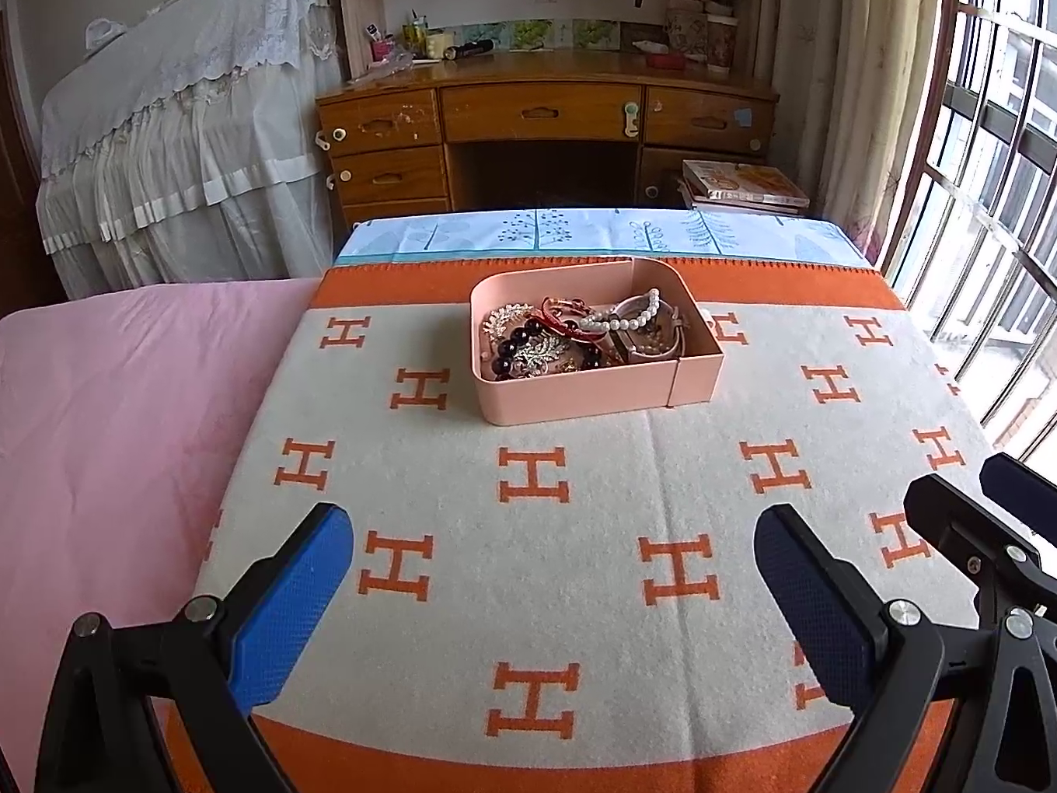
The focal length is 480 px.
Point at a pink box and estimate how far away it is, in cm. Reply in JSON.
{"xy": [682, 381], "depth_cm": 33.1}
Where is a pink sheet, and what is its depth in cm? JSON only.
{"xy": [160, 377], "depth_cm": 56.5}
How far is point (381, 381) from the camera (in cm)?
37.7
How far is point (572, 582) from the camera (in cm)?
26.0
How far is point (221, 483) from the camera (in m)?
0.451
